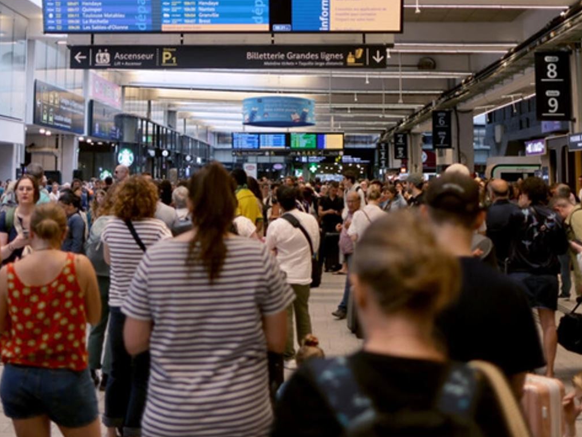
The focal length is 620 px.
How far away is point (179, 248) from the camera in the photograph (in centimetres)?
196

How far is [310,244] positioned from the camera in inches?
218

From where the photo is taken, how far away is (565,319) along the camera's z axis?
15.8 ft

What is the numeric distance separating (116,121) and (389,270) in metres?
23.1

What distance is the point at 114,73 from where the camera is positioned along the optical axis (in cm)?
2278

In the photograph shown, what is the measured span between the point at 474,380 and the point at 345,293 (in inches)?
257

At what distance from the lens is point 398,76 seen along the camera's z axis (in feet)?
62.1

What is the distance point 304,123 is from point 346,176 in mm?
4404

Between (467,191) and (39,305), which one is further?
(39,305)

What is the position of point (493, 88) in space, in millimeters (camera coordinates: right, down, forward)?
(5637, -3617, 17599)

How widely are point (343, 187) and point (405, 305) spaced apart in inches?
483

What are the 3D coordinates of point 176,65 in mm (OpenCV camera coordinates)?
(-1594, -2119, 8586)

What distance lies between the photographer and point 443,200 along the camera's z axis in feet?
6.55

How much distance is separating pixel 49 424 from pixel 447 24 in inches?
531

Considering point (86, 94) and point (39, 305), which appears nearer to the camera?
point (39, 305)

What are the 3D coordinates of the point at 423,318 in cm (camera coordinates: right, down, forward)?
(24, 18, 115)

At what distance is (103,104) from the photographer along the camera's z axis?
21.5m

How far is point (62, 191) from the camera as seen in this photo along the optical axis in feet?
21.3

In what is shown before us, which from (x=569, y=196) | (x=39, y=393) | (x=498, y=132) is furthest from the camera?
(x=498, y=132)

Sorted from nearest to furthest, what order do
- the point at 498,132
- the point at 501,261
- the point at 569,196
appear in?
the point at 501,261 → the point at 569,196 → the point at 498,132

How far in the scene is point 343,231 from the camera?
9382mm

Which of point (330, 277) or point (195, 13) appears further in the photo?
point (330, 277)

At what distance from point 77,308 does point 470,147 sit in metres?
20.2
